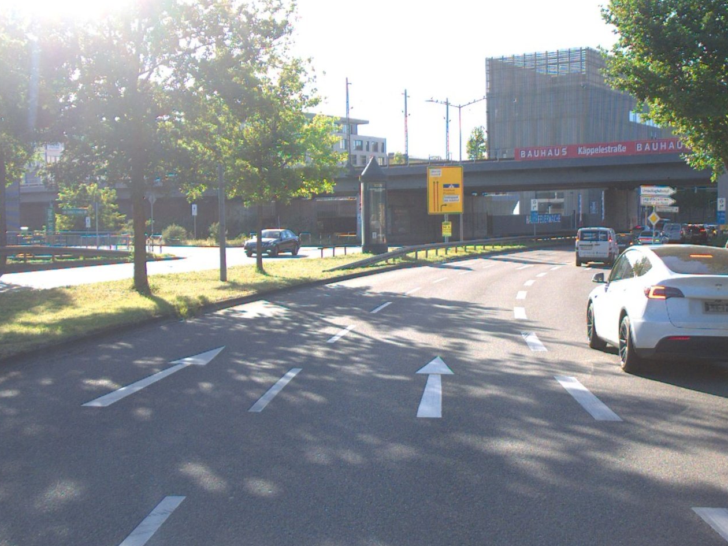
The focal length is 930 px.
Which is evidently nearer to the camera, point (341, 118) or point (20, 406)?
point (20, 406)

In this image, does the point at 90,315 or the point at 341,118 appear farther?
the point at 341,118

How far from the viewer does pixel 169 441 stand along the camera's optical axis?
24.9 ft

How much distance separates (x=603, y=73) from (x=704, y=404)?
14.1 metres

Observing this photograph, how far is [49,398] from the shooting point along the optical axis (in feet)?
31.3

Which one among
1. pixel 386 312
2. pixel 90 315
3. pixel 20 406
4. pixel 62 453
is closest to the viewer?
pixel 62 453

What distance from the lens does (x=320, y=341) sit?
1510cm

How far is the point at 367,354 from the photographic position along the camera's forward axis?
13.6 metres

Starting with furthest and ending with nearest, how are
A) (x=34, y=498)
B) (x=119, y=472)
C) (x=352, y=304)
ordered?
(x=352, y=304) → (x=119, y=472) → (x=34, y=498)

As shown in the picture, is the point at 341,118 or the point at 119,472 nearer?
the point at 119,472

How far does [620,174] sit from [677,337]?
66.5 metres

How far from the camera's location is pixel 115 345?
45.7ft

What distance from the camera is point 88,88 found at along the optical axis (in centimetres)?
2138

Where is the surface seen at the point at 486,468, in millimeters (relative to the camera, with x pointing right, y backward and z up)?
(887, -6722, -1343)

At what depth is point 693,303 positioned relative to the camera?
10.7 metres

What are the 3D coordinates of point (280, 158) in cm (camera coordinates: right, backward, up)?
(-289, -3259, 380)

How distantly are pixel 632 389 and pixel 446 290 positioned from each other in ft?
60.7

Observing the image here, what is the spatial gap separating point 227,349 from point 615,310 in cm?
563

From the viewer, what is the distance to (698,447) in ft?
24.5

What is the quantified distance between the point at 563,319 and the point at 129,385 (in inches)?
472

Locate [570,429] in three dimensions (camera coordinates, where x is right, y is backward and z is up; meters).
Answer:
(1.82, -8.16, -1.31)

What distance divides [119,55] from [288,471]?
15.8 metres

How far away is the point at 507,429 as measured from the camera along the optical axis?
27.0ft
